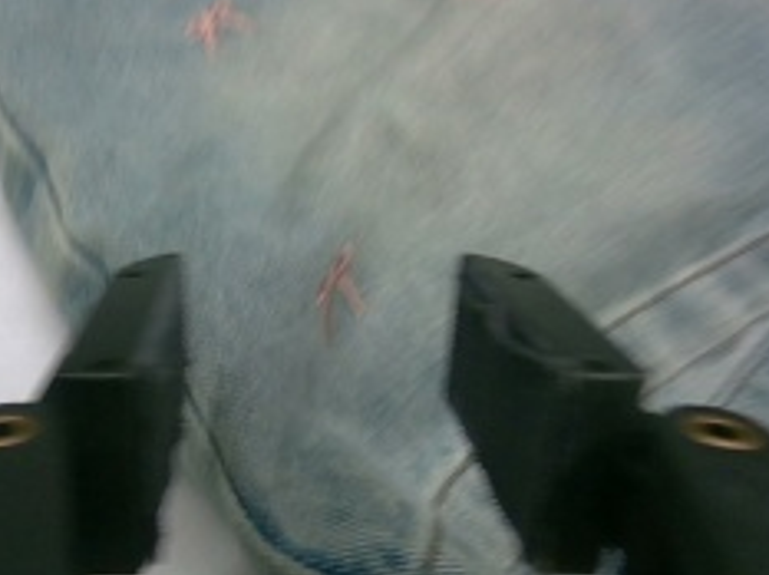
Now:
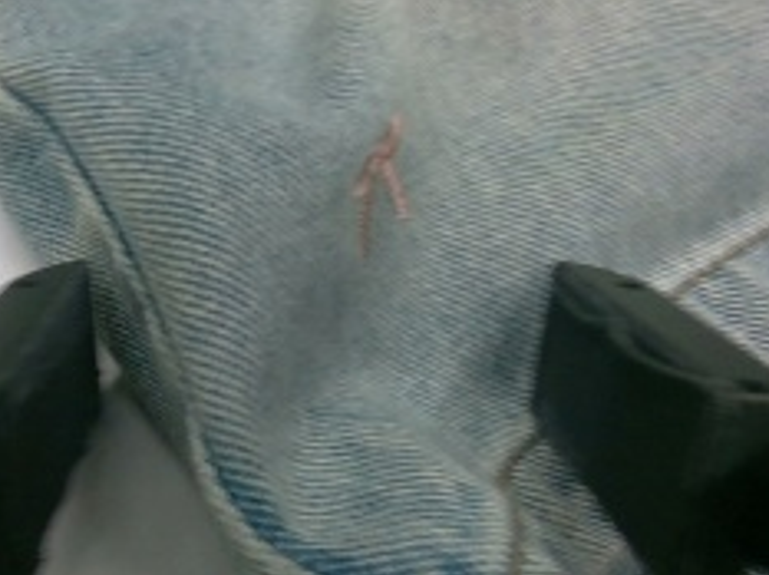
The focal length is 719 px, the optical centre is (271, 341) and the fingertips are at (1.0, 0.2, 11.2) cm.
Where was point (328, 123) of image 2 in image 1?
[299, 254]
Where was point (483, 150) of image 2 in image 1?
[421, 266]
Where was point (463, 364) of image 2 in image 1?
[411, 415]
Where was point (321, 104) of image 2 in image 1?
[295, 239]
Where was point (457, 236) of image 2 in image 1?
[405, 323]
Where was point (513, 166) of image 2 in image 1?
[442, 276]
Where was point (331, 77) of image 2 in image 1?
[303, 219]
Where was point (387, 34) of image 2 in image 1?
[347, 187]
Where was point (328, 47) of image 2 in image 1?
[302, 196]
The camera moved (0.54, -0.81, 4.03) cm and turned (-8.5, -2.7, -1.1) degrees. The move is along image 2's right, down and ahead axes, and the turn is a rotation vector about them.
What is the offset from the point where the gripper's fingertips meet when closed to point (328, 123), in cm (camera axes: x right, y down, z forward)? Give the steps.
Match in image 1: (299, 254)
Lens distortion: small
Corrected for the turn = (299, 254) rotated by (8.5, 2.7, 1.1) degrees = (337, 143)
Parallax in y = 143 - 123 = 20 px
Pixels from centre = 143 - 341 = -198 px
Depth = (focal length * move down - pixels from centre * move ahead) / parallax = (719 * (-0.81) - (-198) * 4.03) / 20 = (-582.39 - (-797.94)) / 20 = 215.55 / 20 = 10.8 cm
Right of the camera = (x - centre x) * depth / focal length = (328 - 271) * 10.8 / 719 = 0.9 cm
Down from the camera = (y - centre y) * depth / focal length = (123 - 341) * 10.8 / 719 = -3.3 cm
Offset = (right, down, depth) - fingertips = (0.9, -3.3, 10.8) - (1.0, 0.2, 11.2) = (-0.1, -3.5, -0.4) cm
Between the fingers? no
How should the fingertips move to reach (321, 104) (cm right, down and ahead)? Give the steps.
Match in image 1: (295, 239)
Lens distortion: small, but the shift is too small to rely on once the turn is undone
Depth: about 11.0 cm
Right of the camera = (x - centre x) * depth / focal length = (321 - 271) * 11.0 / 719 = 0.8 cm
Down from the camera = (y - centre y) * depth / focal length = (104 - 341) * 11.0 / 719 = -3.6 cm
Offset = (right, down, depth) - fingertips = (0.8, -3.6, 11.0) - (1.0, 0.2, 11.2) = (-0.2, -3.8, -0.2) cm
Between the fingers? no
